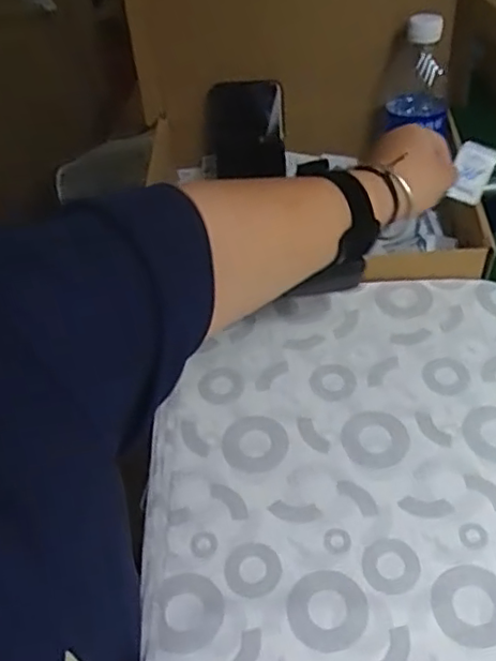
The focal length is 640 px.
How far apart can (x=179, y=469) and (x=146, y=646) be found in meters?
0.119

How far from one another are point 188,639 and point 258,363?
0.701ft

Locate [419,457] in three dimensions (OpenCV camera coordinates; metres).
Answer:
(0.121, 0.090, 0.444)

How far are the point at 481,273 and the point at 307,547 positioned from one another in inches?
11.46

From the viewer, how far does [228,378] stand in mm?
501

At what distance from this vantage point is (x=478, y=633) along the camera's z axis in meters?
0.366

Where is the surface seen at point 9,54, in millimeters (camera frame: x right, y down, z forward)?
(-415, -480, 1143)

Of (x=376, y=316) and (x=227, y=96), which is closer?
(x=376, y=316)

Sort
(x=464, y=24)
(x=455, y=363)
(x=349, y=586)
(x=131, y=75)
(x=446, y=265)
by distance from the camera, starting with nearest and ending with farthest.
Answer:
(x=349, y=586)
(x=455, y=363)
(x=446, y=265)
(x=464, y=24)
(x=131, y=75)

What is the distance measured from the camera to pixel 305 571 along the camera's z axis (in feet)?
1.307

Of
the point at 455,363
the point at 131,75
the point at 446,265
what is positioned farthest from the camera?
the point at 131,75

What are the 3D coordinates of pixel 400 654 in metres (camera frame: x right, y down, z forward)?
(0.089, 0.189, 0.363)

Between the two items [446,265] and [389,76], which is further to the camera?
[389,76]

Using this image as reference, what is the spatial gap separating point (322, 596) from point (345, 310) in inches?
9.45

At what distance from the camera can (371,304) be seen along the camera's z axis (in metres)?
0.544

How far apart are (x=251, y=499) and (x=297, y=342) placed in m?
0.143

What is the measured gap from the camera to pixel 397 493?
429 mm

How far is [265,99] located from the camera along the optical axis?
667 millimetres

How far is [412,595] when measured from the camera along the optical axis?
386mm

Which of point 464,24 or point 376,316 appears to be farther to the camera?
point 464,24

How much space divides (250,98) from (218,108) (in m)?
0.037

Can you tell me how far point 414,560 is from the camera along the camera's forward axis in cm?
40.0

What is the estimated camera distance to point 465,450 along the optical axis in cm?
44.5
